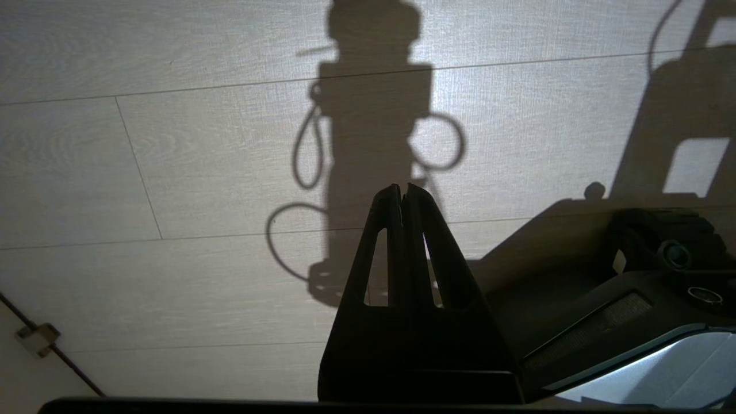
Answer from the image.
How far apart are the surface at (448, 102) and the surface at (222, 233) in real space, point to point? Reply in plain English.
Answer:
Best guess: 34.6 cm.
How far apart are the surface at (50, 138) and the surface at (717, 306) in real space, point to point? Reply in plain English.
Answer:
Best guess: 71.6 cm.
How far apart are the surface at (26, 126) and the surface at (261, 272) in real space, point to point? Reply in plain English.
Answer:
Best guess: 34.6 cm.
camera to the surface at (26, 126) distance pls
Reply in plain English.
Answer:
47.1 cm from the camera.
